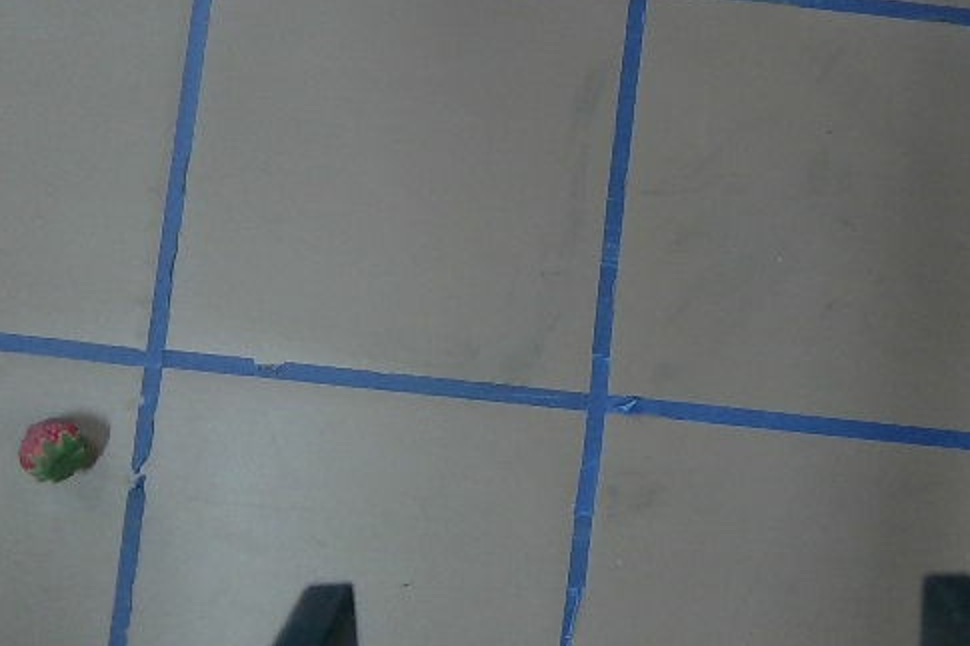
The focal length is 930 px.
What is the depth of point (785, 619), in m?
0.51
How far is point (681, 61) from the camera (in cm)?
51.7
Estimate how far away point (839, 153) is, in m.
0.52
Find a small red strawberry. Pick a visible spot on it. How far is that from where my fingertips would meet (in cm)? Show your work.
Where the fingertips would meet: at (633, 601), depth ≈ 16.0 cm
Small red strawberry: at (55, 449), depth ≈ 47.7 cm
Ahead = object depth - fingertip depth = 47.7 - 16.0 = 31.7 cm
Right of the fingertips ≈ -27.4 cm
Down from the fingertips ≈ 3.6 cm
Straight-line distance = sqrt(ahead^2 + right^2 + down^2) = sqrt(31.7^2 + (-27.4)^2 + 3.6^2) = 42.1 cm
